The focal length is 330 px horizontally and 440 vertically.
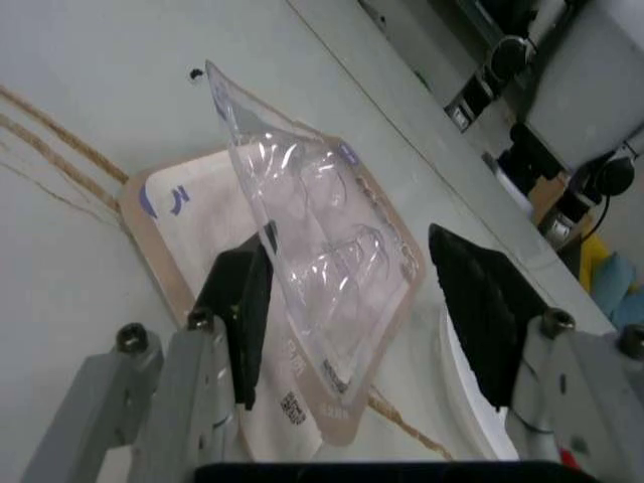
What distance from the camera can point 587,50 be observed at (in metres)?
0.57

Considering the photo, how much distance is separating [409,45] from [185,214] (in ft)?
7.31

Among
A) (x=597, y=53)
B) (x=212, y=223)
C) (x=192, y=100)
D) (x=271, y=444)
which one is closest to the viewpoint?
(x=271, y=444)

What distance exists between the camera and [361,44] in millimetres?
452

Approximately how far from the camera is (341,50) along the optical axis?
0.38m

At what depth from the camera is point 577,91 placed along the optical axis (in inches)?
23.10

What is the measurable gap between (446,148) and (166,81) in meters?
0.40

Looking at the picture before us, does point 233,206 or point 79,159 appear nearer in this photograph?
point 79,159

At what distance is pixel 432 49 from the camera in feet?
6.64

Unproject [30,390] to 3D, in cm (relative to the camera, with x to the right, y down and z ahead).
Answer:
(-6.9, 2.7, 7.7)

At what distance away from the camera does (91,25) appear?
0.15 m

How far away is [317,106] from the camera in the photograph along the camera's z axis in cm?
25.6

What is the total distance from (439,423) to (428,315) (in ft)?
0.17

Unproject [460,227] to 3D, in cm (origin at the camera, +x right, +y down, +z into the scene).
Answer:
(14.2, -1.0, 32.7)

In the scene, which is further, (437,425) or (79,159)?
(437,425)

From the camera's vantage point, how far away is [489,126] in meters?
2.01

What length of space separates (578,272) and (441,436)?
2.10m

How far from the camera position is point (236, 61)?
21.3 cm

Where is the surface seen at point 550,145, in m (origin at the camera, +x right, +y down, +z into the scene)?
(0.454, -0.140, 0.634)

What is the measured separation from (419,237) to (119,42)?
0.21 m

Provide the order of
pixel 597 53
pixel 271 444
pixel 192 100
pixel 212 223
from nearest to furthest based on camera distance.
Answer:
1. pixel 271 444
2. pixel 212 223
3. pixel 192 100
4. pixel 597 53

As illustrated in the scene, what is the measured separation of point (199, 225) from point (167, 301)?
3.1 centimetres

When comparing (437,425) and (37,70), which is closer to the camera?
(37,70)
